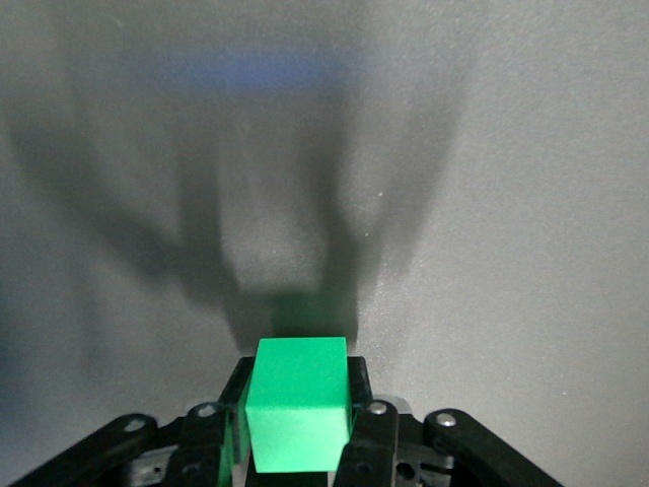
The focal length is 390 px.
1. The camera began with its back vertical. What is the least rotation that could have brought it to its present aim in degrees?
61
